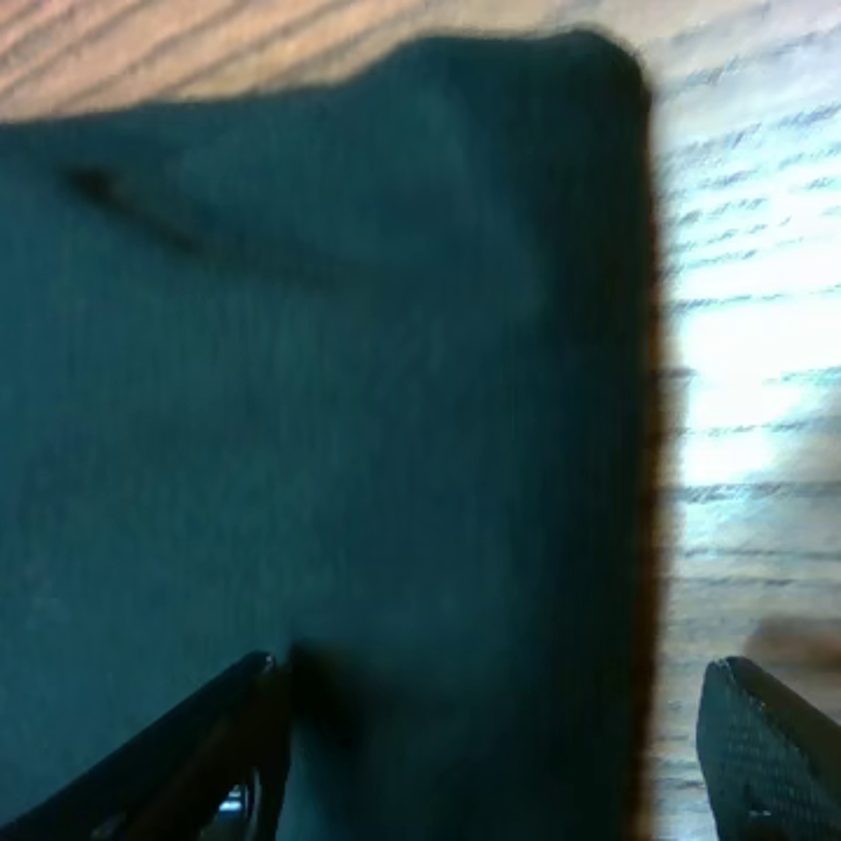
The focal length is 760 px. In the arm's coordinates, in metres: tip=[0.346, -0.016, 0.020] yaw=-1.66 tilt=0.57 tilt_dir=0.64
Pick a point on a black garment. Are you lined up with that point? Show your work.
Black garment: pixel (202, 353)
Where the gripper would land: (557, 638)
Offset right in the image ≈ -0.068 m
Offset up in the image ≈ 0.045 m
Image right, in the arm's axes = (cos(yaw), sin(yaw)) = (cos(-1.66), sin(-1.66)) = (-0.089, -0.996)
Image up, in the arm's axes = (-sin(yaw), cos(yaw)) = (0.996, -0.089)
Move = offset right × image right + offset up × image up = -0.068 × (-0.089, -0.996) + 0.045 × (0.996, -0.089) = (0.051, 0.064) m
New position = tip + move = (0.346, -0.016) + (0.051, 0.064) = (0.397, 0.048) m
Distance to move = √(0.051² + 0.064²) = 0.082 m
Lined up (within 0.02 m)? 0.082 ≥ 0.02, so no
